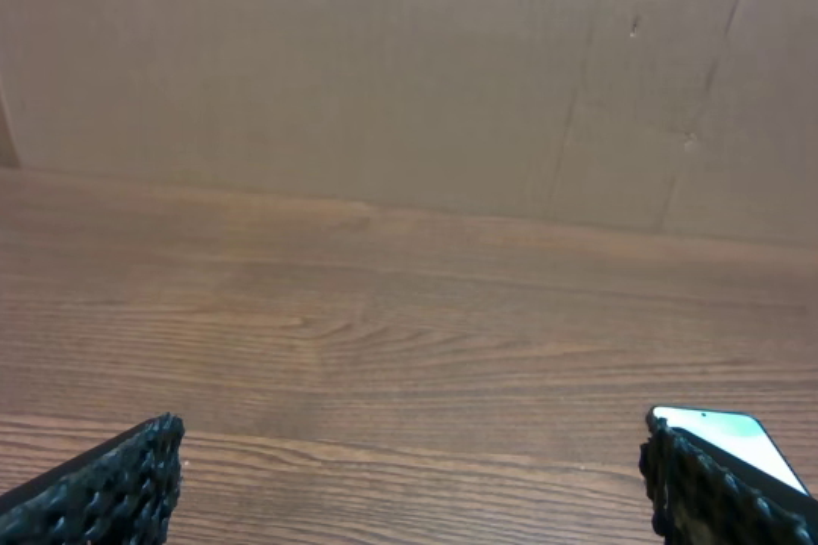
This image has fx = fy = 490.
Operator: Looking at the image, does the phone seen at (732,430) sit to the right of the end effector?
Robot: yes
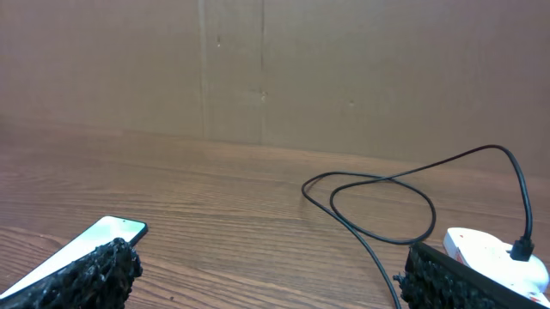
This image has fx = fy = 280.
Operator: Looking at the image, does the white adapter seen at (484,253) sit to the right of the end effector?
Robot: yes
